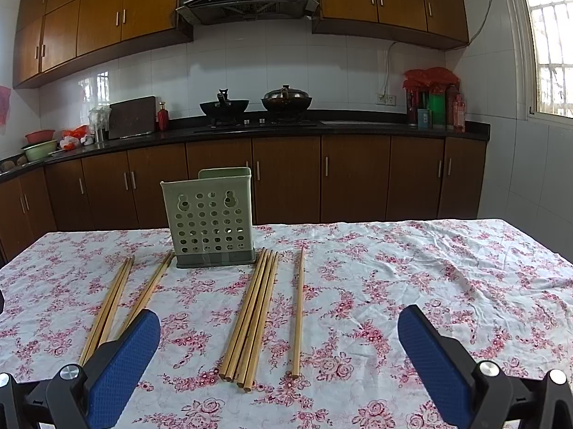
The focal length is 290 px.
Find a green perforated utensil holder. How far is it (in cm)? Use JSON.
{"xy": [209, 210], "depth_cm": 41.9}
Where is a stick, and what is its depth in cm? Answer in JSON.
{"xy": [245, 306], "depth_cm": 35.0}
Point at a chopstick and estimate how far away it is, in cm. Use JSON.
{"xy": [247, 381], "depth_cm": 24.3}
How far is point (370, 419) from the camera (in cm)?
20.1
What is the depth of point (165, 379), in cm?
24.4
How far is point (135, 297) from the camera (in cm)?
37.2
